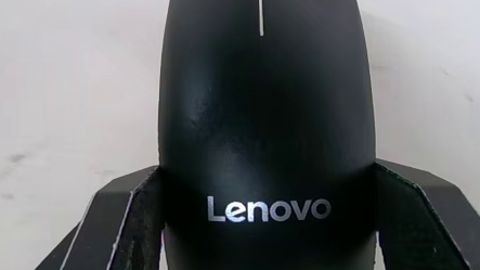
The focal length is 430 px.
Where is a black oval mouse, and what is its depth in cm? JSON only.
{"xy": [269, 141], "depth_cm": 8.7}
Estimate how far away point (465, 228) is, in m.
0.06
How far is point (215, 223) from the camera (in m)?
0.09
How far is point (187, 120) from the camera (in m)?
0.10
